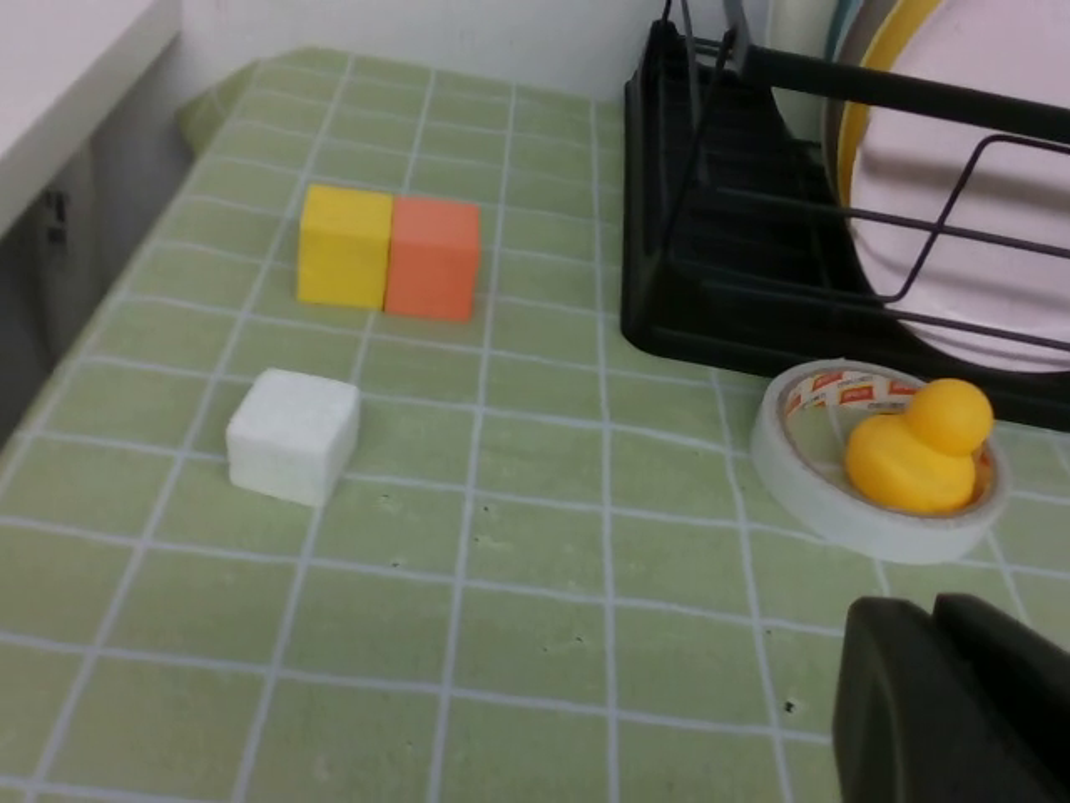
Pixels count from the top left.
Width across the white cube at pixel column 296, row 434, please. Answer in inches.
1.5 in
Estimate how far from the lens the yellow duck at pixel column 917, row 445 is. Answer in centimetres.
33.8 cm
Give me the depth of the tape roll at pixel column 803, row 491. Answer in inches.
13.0 in
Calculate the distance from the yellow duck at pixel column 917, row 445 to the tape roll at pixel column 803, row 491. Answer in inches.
1.7 in
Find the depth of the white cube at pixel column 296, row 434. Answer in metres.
0.294 m
